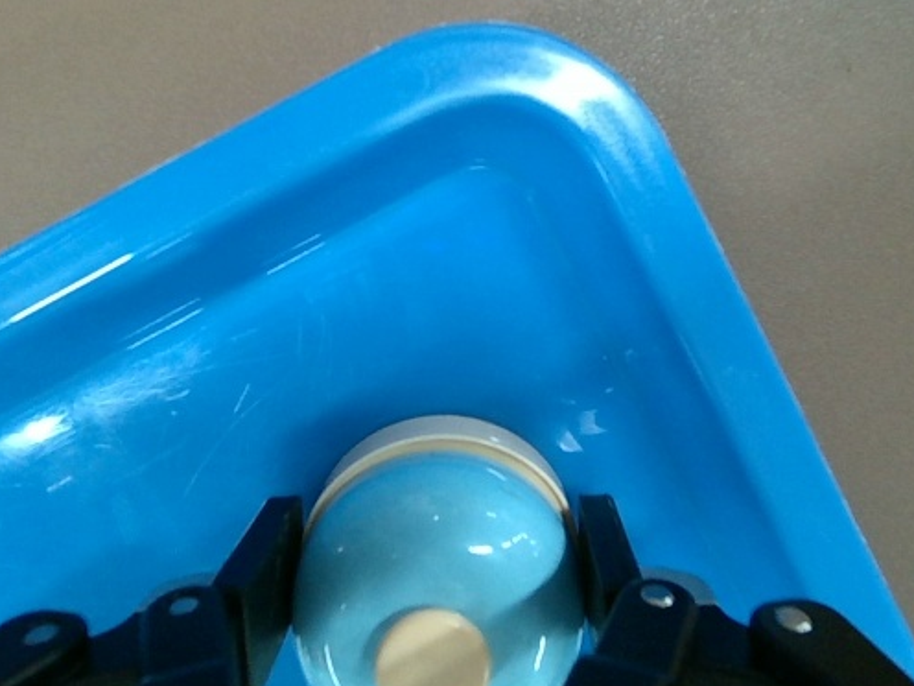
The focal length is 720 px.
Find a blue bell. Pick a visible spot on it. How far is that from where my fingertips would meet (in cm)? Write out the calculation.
Where the fingertips would meet: at (438, 526), depth ≈ 16.4 cm
Blue bell: at (426, 559), depth ≈ 12.6 cm
Ahead = object depth - fingertip depth = 12.6 - 16.4 = -3.8 cm
Right of the fingertips ≈ 0.0 cm
Down from the fingertips ≈ -0.8 cm
Distance = √(ahead² + right² + down²) = √((-3.8)² + 0.0² + (-0.8)²) = 3.9 cm
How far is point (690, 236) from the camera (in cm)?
13.0
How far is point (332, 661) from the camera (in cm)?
12.6
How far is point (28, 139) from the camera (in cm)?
15.6
